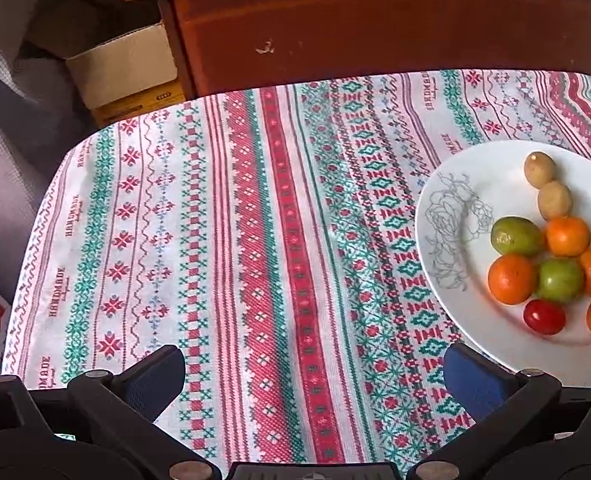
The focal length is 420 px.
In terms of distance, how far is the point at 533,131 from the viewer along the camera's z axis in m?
0.325

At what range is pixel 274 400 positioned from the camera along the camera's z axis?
213 millimetres

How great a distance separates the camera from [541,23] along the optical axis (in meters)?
0.308

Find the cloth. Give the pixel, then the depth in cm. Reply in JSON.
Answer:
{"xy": [258, 254], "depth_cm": 27.4}

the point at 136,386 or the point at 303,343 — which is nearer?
the point at 136,386

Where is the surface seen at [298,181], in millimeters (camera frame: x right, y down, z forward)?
(2, -43, 309)

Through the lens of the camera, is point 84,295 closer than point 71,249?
Yes

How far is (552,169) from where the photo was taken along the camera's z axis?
265 millimetres

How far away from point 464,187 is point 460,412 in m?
0.157

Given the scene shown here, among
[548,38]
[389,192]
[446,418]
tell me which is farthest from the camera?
[548,38]

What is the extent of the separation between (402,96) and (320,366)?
24.4 centimetres

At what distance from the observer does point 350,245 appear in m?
0.270

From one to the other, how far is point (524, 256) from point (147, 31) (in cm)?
41.5

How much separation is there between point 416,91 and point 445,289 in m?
0.198

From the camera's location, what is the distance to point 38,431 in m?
0.064

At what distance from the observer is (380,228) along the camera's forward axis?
0.909 ft

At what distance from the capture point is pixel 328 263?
0.862ft

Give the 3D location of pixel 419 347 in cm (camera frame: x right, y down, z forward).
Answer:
(7.0, 6.1, 22.6)
